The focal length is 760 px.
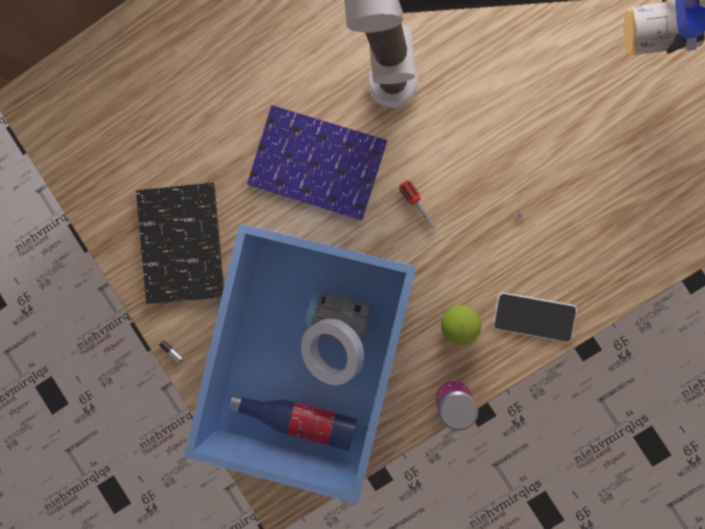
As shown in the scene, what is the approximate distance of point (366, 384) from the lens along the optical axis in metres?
1.413

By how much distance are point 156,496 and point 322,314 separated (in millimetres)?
1347

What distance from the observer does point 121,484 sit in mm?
2387

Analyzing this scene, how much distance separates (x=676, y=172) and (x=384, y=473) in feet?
4.397

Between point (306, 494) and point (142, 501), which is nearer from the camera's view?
point (306, 494)

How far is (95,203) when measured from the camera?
144.6 cm

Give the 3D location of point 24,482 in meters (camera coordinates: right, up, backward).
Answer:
(-1.045, -0.694, -2.407)

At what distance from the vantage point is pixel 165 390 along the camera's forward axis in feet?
7.796

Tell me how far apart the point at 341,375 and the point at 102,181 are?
0.592 m

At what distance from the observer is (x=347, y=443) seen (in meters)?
1.358

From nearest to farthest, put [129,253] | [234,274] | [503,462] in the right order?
[234,274]
[129,253]
[503,462]

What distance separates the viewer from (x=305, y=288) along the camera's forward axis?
1419 millimetres

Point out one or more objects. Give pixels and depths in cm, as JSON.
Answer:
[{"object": "book", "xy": [179, 242], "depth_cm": 142.0}, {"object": "jar", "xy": [339, 311], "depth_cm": 133.9}, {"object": "screwdriver", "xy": [413, 198], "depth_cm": 138.3}, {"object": "bottle", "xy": [299, 420], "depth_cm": 136.2}]

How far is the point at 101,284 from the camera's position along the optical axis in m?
2.387

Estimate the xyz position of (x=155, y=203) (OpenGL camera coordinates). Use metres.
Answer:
(-0.369, 0.115, -1.422)

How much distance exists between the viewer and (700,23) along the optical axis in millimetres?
1039

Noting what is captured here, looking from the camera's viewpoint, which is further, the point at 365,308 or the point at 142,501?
the point at 142,501

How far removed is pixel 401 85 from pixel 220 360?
0.570m
